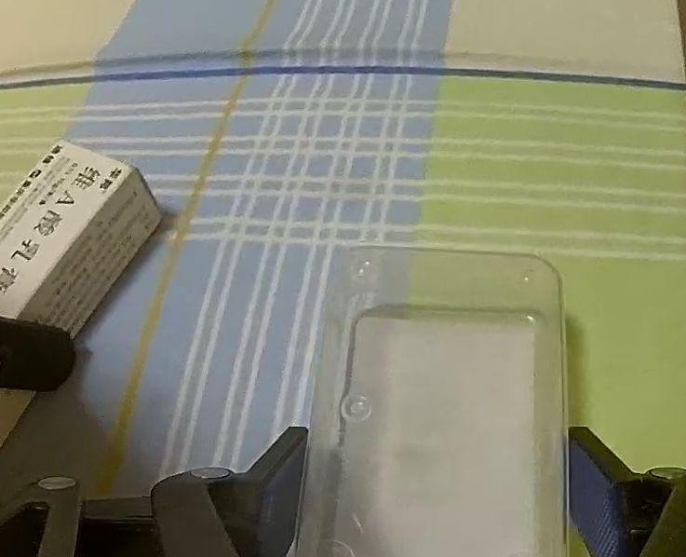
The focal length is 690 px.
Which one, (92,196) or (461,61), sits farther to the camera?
(461,61)

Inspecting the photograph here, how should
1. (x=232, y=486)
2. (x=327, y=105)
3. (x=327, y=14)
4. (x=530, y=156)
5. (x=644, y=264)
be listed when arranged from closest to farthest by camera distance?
1. (x=232, y=486)
2. (x=644, y=264)
3. (x=530, y=156)
4. (x=327, y=105)
5. (x=327, y=14)

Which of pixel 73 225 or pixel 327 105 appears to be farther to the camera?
pixel 327 105

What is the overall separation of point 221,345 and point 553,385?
9.5 centimetres

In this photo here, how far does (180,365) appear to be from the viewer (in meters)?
0.197

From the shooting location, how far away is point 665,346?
0.575ft

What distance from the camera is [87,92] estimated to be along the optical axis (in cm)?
26.8

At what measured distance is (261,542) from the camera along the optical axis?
100 millimetres

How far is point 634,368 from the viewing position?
0.174 metres

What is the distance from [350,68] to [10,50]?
6.87 inches

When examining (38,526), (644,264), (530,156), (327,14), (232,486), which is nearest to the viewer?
(38,526)

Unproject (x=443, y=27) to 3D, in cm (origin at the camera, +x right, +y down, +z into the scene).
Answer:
(3.7, -9.6, 25.4)

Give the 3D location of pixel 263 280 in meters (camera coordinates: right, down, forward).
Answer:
(-0.024, 0.001, 0.207)

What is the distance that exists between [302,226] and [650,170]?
0.112 meters

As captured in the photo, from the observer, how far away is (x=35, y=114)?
10.57 inches

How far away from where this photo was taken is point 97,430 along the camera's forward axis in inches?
7.48

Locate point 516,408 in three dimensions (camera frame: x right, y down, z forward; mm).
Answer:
(38, 29, 152)

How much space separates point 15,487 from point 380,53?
19.4 centimetres

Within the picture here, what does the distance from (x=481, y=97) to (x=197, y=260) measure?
11.0 centimetres

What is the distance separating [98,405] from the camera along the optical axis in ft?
0.636

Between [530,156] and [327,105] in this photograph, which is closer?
[530,156]

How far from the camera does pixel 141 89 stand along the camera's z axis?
0.263 meters

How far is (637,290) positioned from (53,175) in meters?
0.183
